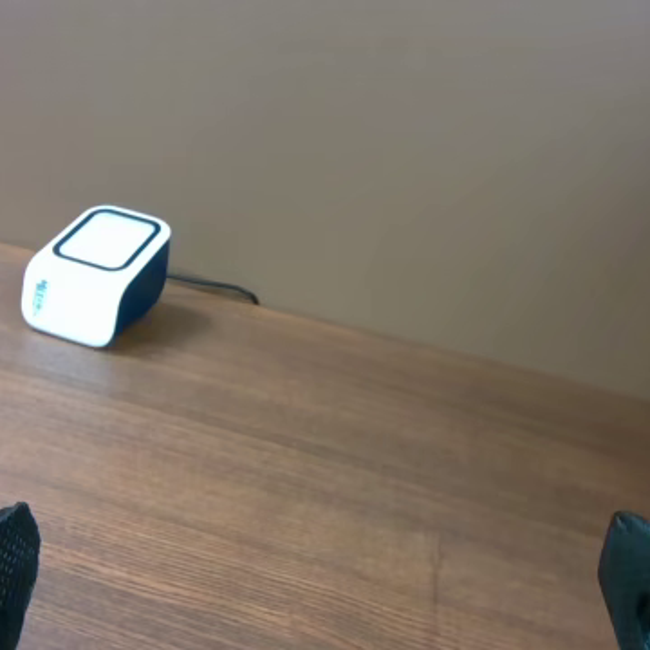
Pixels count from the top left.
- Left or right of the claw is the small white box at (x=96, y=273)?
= left
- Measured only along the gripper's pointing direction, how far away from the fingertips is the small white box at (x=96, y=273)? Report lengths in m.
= 0.390
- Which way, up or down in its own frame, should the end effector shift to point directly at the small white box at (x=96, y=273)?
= down
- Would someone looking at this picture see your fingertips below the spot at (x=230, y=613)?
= no
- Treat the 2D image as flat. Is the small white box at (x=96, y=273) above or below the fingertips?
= above
